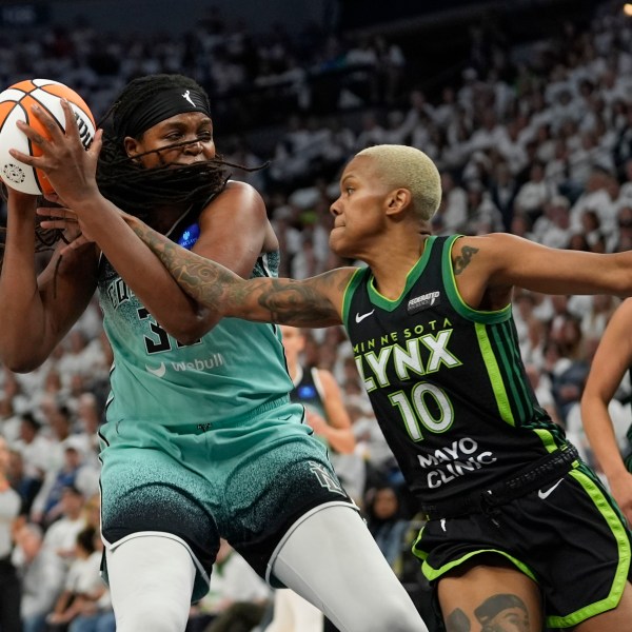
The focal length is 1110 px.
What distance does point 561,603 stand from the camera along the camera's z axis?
3.09 meters

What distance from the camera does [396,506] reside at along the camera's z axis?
25.8 ft

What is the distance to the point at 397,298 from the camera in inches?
128

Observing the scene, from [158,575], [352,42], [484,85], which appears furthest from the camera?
[352,42]

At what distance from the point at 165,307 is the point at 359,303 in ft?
1.88

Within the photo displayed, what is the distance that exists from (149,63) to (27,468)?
10.6 m

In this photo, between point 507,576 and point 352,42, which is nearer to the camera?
point 507,576

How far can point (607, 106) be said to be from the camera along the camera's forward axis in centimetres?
1288

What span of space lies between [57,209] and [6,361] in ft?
1.78

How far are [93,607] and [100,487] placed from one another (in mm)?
5939

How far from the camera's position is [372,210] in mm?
3346

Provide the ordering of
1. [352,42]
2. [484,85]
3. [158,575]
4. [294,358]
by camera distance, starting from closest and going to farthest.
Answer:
1. [158,575]
2. [294,358]
3. [484,85]
4. [352,42]

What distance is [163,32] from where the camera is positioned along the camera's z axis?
2177cm

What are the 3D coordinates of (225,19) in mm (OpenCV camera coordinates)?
(-1758, -5789, 21688)

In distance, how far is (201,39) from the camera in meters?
20.8

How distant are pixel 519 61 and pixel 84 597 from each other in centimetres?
1149

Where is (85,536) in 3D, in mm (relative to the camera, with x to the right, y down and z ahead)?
(-1904, 1825, 9188)

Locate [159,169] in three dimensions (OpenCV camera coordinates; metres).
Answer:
(-0.49, -0.46, 3.46)

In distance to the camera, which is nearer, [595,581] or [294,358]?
[595,581]

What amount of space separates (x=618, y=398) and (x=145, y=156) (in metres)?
5.43

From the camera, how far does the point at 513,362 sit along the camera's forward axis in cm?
318

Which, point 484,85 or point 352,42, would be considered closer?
point 484,85

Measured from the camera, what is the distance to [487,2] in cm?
1866
